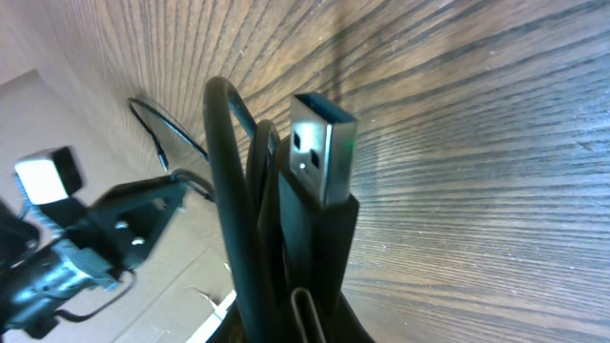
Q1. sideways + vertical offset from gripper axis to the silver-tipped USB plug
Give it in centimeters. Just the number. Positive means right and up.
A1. (0.6, 4.9)

